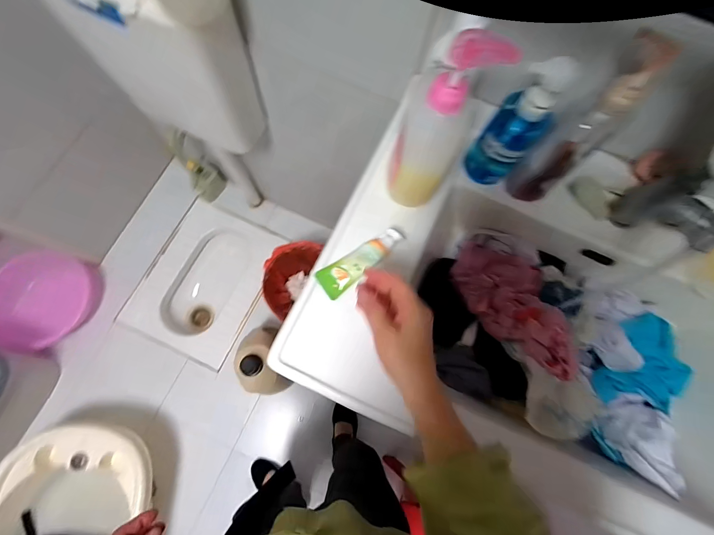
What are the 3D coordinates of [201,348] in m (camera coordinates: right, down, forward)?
(-0.605, 0.315, 1.280)

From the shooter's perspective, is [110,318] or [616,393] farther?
[110,318]

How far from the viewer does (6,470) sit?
901mm

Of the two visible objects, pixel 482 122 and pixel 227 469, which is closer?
pixel 482 122

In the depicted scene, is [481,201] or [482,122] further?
[481,201]

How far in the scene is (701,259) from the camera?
19.45 inches

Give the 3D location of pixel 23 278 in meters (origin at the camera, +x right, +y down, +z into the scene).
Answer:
(-1.213, 0.040, 1.193)

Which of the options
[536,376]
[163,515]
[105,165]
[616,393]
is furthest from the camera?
[105,165]

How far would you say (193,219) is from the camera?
1.353 m

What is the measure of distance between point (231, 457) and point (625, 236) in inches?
50.66

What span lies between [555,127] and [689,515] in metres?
0.617

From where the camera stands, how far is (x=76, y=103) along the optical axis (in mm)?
1053

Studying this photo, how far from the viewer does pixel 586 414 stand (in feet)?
1.489

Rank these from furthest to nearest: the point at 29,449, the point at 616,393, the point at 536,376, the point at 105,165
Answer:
the point at 105,165 > the point at 29,449 > the point at 616,393 > the point at 536,376

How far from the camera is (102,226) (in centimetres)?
129.1

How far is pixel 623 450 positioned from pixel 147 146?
1.618 metres

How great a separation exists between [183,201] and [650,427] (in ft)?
4.906

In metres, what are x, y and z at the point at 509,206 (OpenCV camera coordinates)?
(0.247, -0.099, 0.533)

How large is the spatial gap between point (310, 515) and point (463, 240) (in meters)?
0.479

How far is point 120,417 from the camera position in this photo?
116.4 cm

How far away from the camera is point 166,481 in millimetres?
1119

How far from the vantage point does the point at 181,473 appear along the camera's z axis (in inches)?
44.49

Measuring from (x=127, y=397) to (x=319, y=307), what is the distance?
1.251m
